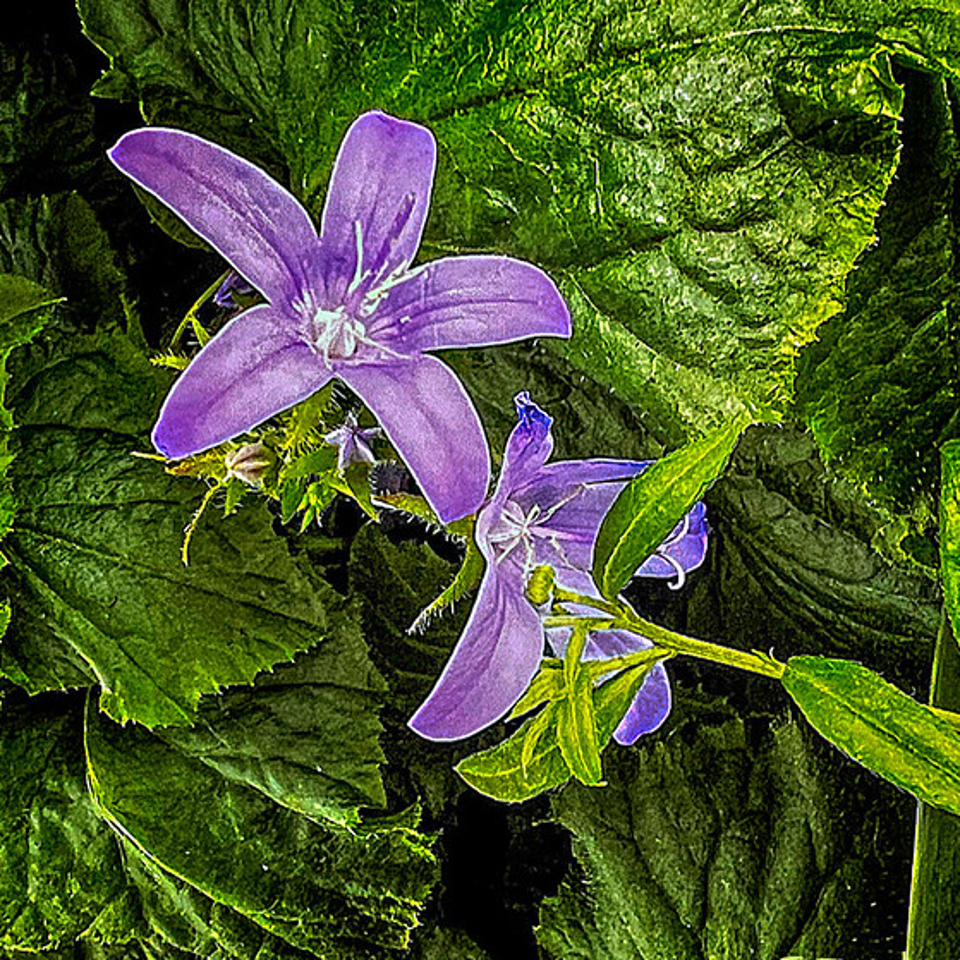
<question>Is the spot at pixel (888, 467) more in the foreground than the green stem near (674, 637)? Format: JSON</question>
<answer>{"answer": false}</answer>
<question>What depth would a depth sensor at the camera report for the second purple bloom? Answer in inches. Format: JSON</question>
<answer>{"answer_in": 7.6}</answer>
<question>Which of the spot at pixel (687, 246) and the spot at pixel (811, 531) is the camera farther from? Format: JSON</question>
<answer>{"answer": "spot at pixel (811, 531)"}</answer>
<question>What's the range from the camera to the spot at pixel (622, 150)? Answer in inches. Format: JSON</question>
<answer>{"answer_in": 7.8}</answer>
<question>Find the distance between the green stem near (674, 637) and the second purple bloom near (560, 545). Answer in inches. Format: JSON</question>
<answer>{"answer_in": 0.7}</answer>
